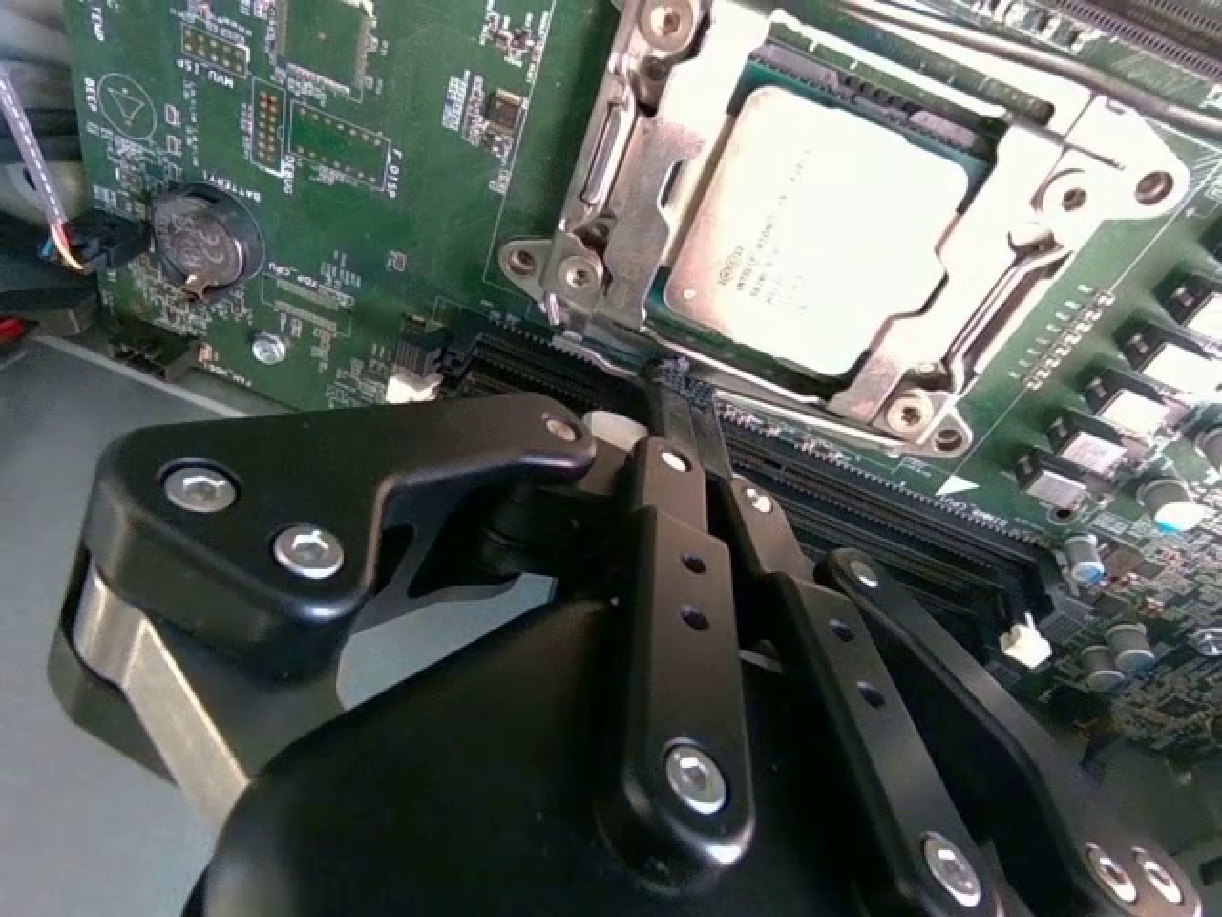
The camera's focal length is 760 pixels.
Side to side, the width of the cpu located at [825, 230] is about 4.3 cm.
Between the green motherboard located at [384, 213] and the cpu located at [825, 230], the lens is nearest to the cpu.
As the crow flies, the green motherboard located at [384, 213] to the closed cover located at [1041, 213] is 11.9 cm.
